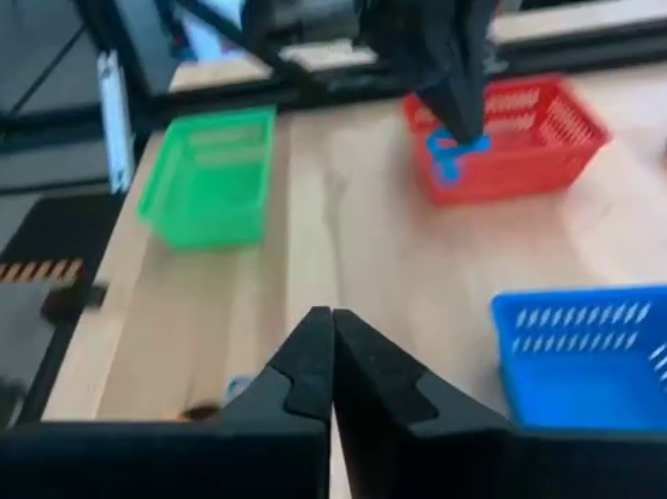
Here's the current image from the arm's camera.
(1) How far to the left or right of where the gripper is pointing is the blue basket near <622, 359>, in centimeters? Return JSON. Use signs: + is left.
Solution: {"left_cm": -20.5}
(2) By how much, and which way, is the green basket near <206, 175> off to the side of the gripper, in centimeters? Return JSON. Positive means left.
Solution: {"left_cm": 10.5}
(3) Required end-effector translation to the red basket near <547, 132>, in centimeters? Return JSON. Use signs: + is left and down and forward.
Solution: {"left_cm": -23.9, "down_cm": -0.4, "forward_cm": 36.4}
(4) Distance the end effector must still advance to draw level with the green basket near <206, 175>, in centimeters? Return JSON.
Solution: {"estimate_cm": 40.9}
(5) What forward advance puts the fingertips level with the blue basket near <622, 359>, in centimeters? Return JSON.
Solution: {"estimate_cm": 15.7}
